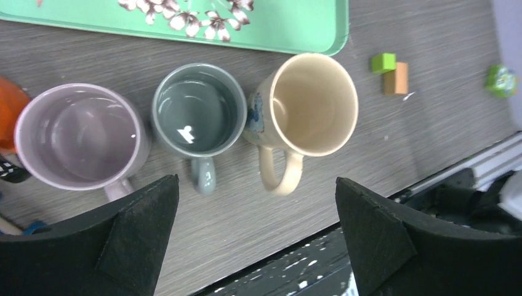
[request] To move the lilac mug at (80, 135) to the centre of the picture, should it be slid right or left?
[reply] right
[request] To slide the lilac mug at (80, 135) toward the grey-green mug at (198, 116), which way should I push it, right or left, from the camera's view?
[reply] right
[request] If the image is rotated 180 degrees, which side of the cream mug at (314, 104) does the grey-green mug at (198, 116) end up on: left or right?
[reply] right
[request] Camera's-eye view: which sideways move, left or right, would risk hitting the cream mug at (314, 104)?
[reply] right
